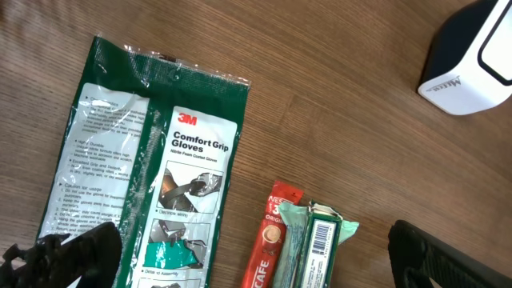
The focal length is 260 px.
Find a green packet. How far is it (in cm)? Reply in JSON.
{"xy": [154, 129], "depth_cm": 21.5}
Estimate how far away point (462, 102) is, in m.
0.320
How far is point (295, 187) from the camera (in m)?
0.272
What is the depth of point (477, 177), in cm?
37.2
